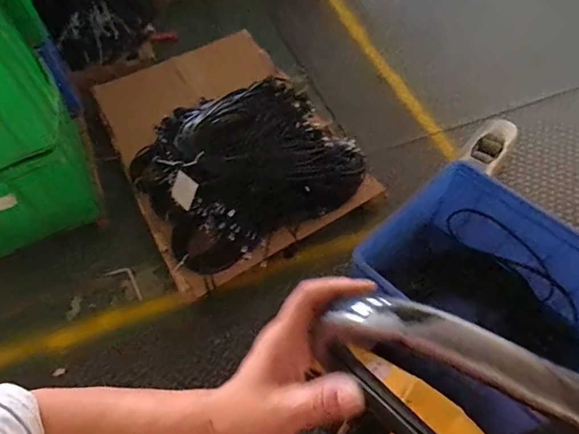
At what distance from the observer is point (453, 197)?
1386 mm

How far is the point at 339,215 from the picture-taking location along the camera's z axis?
1.56 meters

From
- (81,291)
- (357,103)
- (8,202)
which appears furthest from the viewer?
(357,103)

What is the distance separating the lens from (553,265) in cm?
133.8

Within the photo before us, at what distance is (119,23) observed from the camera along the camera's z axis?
1.84m

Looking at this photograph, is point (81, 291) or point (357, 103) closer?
point (81, 291)

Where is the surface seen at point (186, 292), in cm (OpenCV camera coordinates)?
(-34.7, 25.4, 143.2)

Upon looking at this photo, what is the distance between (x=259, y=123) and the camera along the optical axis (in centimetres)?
143.2

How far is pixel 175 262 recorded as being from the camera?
1417 millimetres

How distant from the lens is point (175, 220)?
147.6cm

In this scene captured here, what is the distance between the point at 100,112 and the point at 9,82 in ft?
3.92

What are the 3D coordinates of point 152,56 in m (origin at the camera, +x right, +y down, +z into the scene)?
(-0.659, -0.771, 2.041)

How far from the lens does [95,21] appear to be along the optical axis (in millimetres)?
1888

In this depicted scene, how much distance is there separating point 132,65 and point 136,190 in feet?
2.73

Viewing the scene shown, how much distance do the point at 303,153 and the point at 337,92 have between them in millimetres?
809

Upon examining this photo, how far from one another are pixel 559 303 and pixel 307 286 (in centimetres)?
129.8

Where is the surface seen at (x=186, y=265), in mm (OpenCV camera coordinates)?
(-348, 163, 1433)

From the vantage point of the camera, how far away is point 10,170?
3.916 feet

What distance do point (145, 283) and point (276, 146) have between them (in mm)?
674

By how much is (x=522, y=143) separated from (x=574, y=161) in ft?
0.73

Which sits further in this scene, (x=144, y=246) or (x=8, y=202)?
(x=144, y=246)

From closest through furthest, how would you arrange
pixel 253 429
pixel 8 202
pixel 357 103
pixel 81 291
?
1. pixel 253 429
2. pixel 8 202
3. pixel 81 291
4. pixel 357 103

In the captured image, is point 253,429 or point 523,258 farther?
point 523,258
